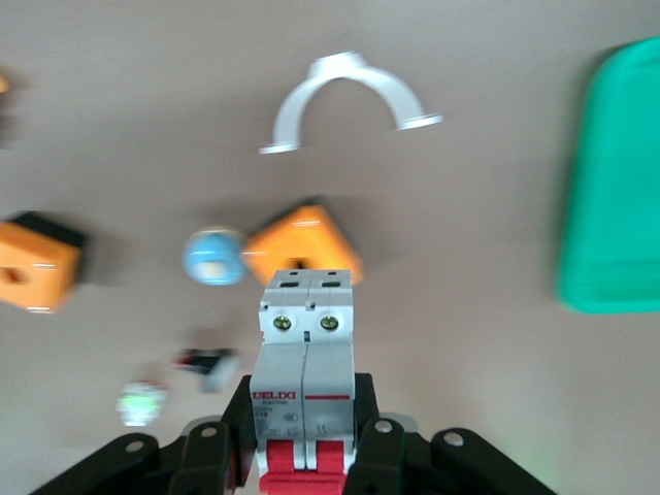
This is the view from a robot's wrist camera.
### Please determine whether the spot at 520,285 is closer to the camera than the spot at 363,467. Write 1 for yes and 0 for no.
0

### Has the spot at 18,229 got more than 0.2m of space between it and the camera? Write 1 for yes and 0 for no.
1

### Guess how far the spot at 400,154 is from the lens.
0.384m

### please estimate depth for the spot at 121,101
0.376m

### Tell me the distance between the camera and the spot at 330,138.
0.381m

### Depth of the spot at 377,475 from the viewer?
0.088m

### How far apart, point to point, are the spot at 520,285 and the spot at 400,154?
0.204m

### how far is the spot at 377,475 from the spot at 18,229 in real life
0.463m

